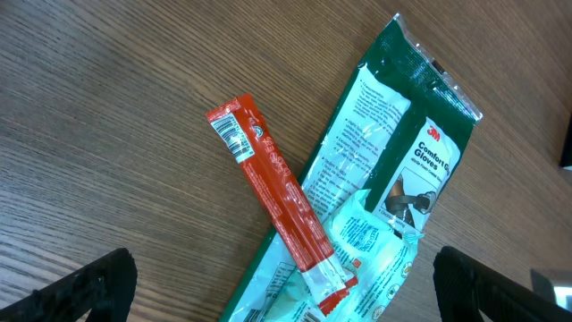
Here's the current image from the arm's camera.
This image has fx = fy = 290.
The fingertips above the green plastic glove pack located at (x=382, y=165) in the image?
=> No
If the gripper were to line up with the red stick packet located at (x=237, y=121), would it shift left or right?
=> Left
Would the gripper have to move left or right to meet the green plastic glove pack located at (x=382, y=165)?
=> Right
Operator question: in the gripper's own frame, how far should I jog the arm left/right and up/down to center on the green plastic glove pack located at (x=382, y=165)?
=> 7.6 cm right, then 3.1 cm down
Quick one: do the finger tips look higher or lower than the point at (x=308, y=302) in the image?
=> Higher
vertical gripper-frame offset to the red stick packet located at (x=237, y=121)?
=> 1.2 cm up
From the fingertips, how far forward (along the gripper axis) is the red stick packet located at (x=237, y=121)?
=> ~11.3 cm
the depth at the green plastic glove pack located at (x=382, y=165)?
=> ~23.0 cm
